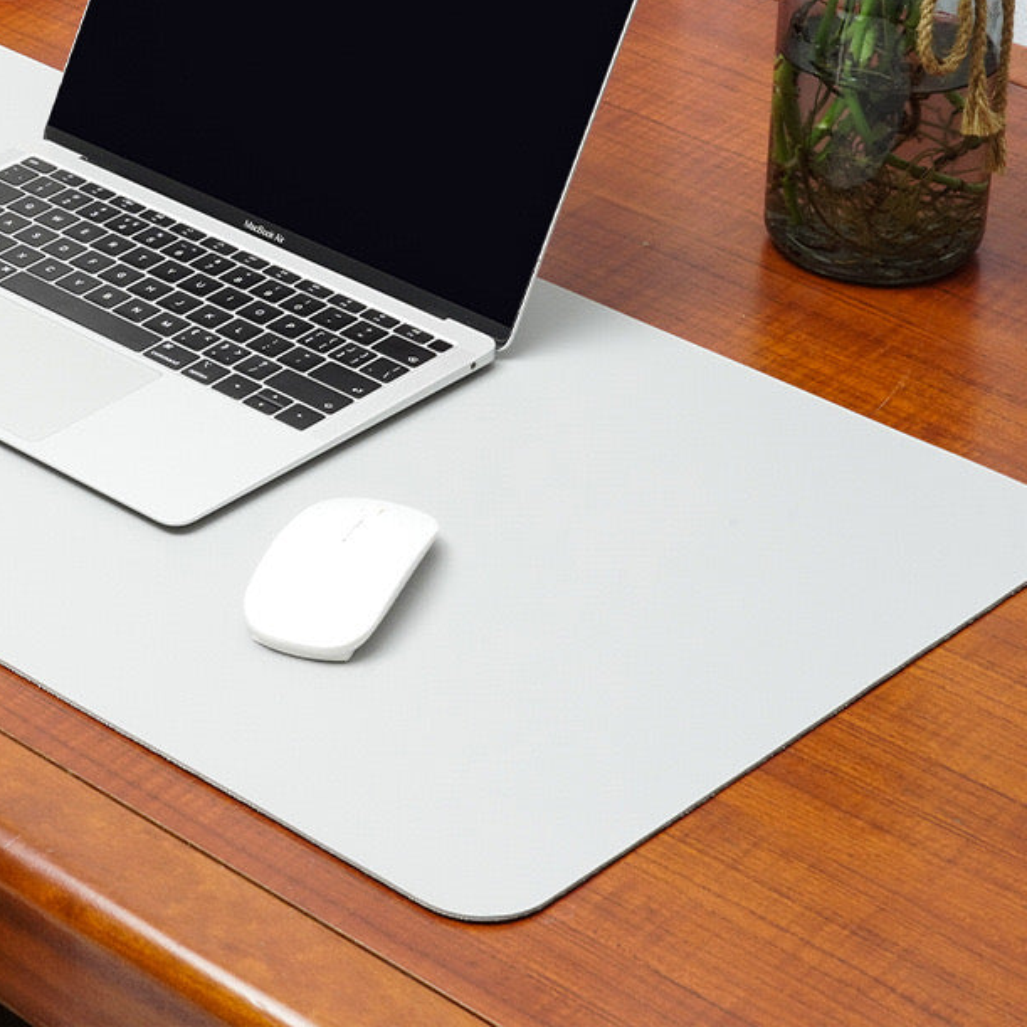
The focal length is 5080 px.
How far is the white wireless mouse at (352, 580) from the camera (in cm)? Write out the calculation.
Edges: (379, 500), (280, 653)
True size: about 8.5 cm
Size in pixels = sqrt((379 - 280)^2 + (653 - 500)^2) = 182 px
Distance from the camera = focal length * true size / size in pixels = 5080 * 8.5 / 182 = 237.3 cm
